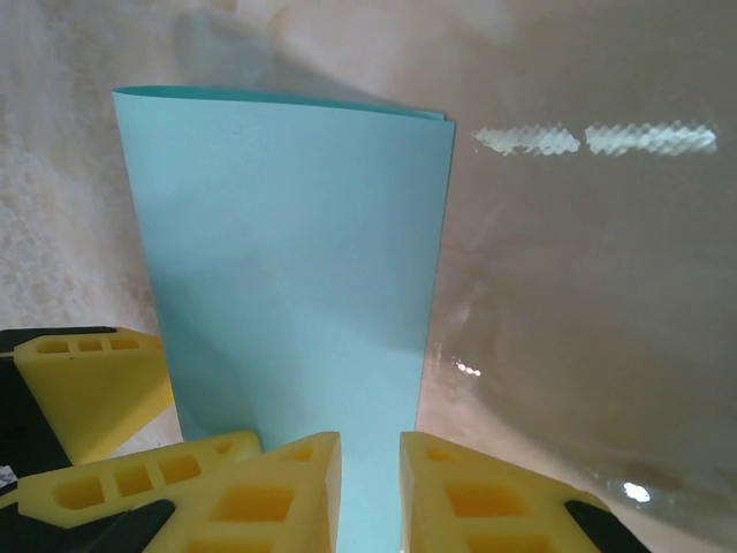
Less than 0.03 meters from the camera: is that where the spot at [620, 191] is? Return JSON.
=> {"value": false}
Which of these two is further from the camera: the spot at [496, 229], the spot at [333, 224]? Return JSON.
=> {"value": "spot at [333, 224]"}
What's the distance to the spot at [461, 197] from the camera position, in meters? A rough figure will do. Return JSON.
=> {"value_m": 0.09}
